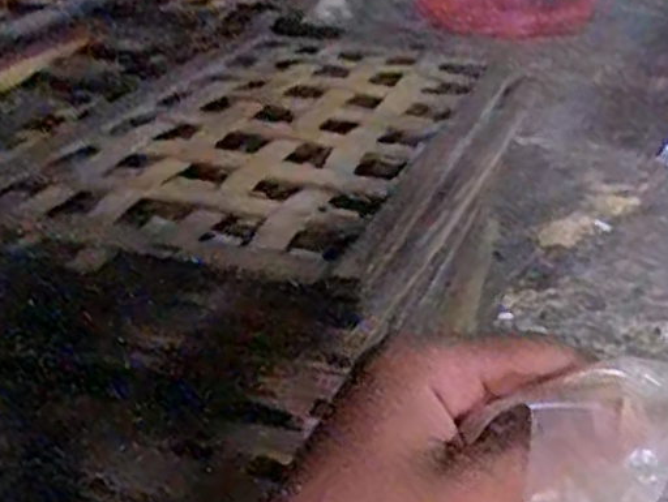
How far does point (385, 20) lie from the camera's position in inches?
65.52

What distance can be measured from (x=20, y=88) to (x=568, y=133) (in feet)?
2.987

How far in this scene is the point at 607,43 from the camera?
1809 mm

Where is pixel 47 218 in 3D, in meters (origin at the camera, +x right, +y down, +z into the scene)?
(-0.212, -0.024, 0.684)

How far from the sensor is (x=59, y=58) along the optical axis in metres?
0.921

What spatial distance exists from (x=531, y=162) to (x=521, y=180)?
0.071 m

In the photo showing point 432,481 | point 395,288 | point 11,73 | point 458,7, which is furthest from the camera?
point 458,7

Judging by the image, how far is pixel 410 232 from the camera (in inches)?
25.59

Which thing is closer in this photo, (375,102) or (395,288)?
(395,288)

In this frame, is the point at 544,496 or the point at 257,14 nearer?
the point at 544,496

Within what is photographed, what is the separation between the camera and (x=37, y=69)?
2.946 feet

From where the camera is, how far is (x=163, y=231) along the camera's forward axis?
65.7 cm

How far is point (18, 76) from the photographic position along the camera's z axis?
2.884 ft

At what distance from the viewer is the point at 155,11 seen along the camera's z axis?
1.071 metres

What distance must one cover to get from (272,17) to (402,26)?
449 mm

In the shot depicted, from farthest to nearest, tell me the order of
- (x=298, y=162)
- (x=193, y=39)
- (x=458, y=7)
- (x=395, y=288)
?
(x=458, y=7) → (x=193, y=39) → (x=298, y=162) → (x=395, y=288)

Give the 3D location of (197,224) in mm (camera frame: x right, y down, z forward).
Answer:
(-97, -19, 656)

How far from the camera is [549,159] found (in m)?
1.413

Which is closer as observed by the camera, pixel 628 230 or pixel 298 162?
pixel 298 162

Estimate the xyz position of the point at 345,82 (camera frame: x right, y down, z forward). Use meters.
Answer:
(0.011, -0.161, 0.889)

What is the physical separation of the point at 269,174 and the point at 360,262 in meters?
0.182

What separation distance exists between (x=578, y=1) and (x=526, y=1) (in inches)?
5.39

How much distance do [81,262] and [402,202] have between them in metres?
0.233
